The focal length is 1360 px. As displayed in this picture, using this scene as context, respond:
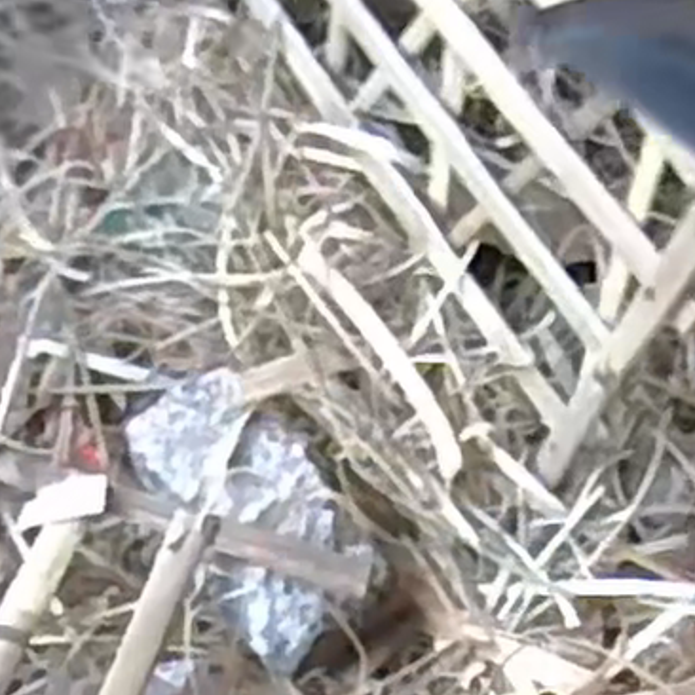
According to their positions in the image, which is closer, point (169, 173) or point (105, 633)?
point (105, 633)

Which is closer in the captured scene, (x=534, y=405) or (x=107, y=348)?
(x=534, y=405)

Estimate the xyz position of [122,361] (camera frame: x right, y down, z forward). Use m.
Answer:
(-0.137, 0.009, 0.832)

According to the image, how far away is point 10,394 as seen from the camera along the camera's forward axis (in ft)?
2.678

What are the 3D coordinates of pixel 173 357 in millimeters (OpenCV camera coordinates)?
(-105, 7, 827)

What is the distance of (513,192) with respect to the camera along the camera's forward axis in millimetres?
712

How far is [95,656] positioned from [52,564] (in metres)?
0.063

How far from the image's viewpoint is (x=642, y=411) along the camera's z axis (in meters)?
0.763

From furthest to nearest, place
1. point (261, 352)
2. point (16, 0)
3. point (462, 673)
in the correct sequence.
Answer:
1. point (16, 0)
2. point (261, 352)
3. point (462, 673)

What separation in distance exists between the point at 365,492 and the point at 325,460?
2.9 cm

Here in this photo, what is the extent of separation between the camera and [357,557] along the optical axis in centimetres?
71.3

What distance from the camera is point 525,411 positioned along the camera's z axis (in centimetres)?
75.1

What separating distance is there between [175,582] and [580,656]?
0.218 m

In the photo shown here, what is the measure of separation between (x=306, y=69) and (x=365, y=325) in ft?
0.567

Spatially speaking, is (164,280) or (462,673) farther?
(164,280)

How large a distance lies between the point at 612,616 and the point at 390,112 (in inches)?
12.30

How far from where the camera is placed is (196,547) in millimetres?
717

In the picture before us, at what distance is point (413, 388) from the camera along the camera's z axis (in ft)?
2.501

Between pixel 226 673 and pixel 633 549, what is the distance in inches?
9.24

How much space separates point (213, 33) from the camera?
34.64 inches

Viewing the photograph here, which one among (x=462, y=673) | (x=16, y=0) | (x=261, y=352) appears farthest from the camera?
(x=16, y=0)

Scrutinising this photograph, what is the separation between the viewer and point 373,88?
2.632ft

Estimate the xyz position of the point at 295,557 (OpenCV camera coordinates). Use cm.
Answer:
(-2.8, 11.1, 71.7)
